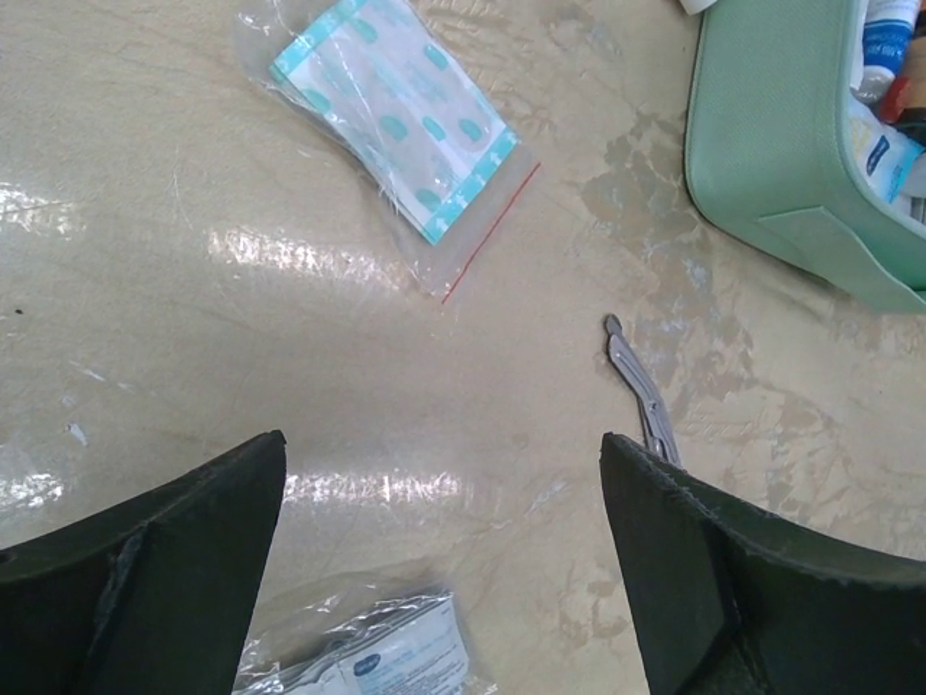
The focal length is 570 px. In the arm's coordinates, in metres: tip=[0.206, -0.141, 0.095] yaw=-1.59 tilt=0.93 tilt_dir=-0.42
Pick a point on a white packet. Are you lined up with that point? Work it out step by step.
White packet: pixel (375, 658)
Spot straight below the gripper: (348, 411)
Error right in the image ≈ 0.008 m
Error up in the image ≈ -0.095 m
Image right, in the arm's axes = (cos(yaw), sin(yaw)) = (cos(-1.59), sin(-1.59)) = (-0.019, -1.000)
Image up, in the arm's axes = (-sin(yaw), cos(yaw)) = (1.000, -0.019)
Move = error right × image right + error up × image up = 0.008 × (-0.019, -1.000) + (-0.095) × (1.000, -0.019) = (-0.095, -0.006) m
Target = tip + move = (0.206, -0.141) + (-0.095, -0.006) = (0.111, -0.147) m
Length of the move = √((-0.095)² + (-0.006)²) = 0.095 m
Lined up (within 0.02 m)? 0.095 ≥ 0.02, so no
